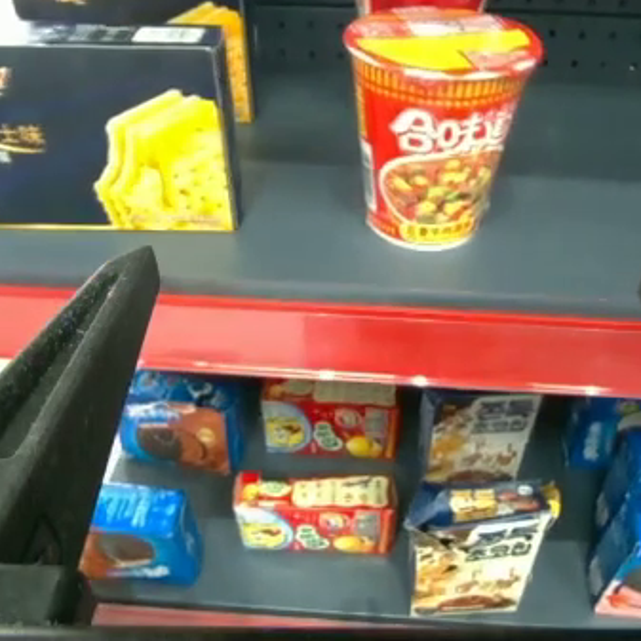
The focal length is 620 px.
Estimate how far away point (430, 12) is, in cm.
31.4
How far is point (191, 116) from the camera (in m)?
0.30
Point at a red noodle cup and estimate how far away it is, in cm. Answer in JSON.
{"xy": [446, 61], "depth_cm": 26.3}
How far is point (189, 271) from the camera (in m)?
0.31
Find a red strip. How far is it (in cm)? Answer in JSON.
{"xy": [263, 337], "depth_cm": 30.8}
